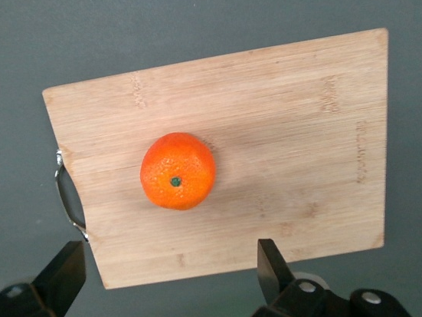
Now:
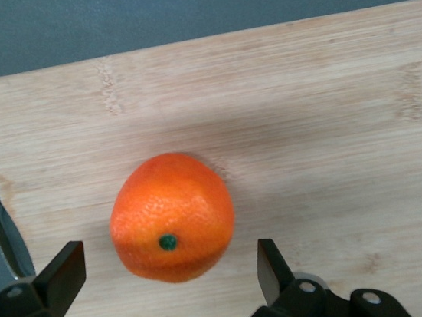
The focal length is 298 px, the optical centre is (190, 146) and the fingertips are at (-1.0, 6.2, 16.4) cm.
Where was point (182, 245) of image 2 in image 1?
[184, 183]
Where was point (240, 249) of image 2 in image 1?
[222, 199]
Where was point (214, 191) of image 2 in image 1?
[203, 152]
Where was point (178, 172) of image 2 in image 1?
[182, 141]
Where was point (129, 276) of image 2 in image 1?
[148, 217]
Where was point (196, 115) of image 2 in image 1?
[193, 108]
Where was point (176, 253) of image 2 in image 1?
[180, 188]
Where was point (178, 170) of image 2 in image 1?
[181, 140]
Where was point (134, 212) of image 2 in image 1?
[156, 163]
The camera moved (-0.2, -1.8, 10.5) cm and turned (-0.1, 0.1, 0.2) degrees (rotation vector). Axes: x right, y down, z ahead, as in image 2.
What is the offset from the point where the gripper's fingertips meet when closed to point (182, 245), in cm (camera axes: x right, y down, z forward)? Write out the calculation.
Match in image 1: (184, 183)
Lens distortion: small
Without the rotation = (184, 183) rotated by (0.1, -0.1, -0.2) degrees = (184, 182)
Shift in y = 182 - 245 = -63 px
Pixels from centre = 182 - 146 = 36 px
Depth = (focal length · move down - pixels from centre · move ahead) / shift = (298 · (-1.8) - 36 · 10.5) / (-63) = (-536.4 - 378) / (-63) = -914.4 / (-63) = 14.5 cm
Right of the camera = (x - centre x) · depth / focal length = (182 - 190) · 14.5 / 298 = -0.4 cm
Down from the camera = (y - centre y) · depth / focal length = (245 - 146) · 14.5 / 298 = 4.8 cm
Offset = (right, down, depth) - fingertips = (-0.4, 4.8, 14.5) - (-1.0, 6.2, 16.4) = (0.6, -1.4, -1.9) cm
Between the fingers? maybe
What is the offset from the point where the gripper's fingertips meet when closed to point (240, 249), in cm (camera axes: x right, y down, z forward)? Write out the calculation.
Match in image 1: (222, 199)
Lens distortion: small
Without the rotation = (222, 199) rotated by (0.1, -0.1, -0.2) degrees = (222, 198)
Shift in y = 198 - 249 = -51 px
Pixels from centre = 198 - 146 = 52 px
Depth = (focal length · move down - pixels from centre · move ahead) / shift = (298 · (-1.8) - 52 · 10.5) / (-51) = (-536.4 - 546) / (-51) = -1082.4 / (-51) = 21.2 cm
Right of the camera = (x - centre x) · depth / focal length = (240 - 190) · 21.2 / 298 = 3.6 cm
Down from the camera = (y - centre y) · depth / focal length = (249 - 146) · 21.2 / 298 = 7.3 cm
Offset = (right, down, depth) - fingertips = (3.6, 7.3, 21.2) - (-1.0, 6.2, 16.4) = (4.6, 1.1, 4.8) cm
Between the fingers? no
